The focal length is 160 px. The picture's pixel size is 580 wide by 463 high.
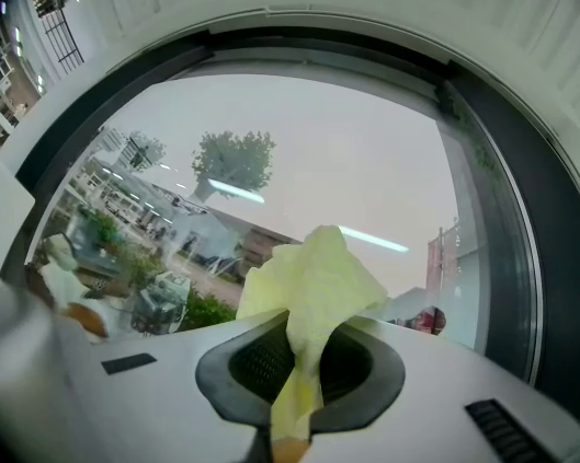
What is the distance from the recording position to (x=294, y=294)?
9.1 cm

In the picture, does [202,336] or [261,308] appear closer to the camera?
[202,336]

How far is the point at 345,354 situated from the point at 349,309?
22mm

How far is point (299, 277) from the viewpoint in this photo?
0.298 feet

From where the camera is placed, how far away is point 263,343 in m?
0.073

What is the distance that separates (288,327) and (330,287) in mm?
33

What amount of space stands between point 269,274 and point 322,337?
0.164 feet

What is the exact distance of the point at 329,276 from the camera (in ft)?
0.271

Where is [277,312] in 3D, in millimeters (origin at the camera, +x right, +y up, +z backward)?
(-8, -48, -94)

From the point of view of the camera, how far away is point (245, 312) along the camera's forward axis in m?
0.109

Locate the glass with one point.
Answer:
(291,163)

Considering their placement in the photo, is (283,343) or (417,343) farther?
(283,343)

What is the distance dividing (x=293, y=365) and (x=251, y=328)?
0.044 m

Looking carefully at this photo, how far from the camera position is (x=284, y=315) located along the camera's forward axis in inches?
3.54

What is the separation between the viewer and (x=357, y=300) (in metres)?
0.078

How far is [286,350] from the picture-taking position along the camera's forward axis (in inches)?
3.36

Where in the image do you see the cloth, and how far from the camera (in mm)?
[311, 284], 83 mm

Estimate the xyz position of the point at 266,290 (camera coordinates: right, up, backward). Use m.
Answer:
(-0.015, -0.039, -0.105)
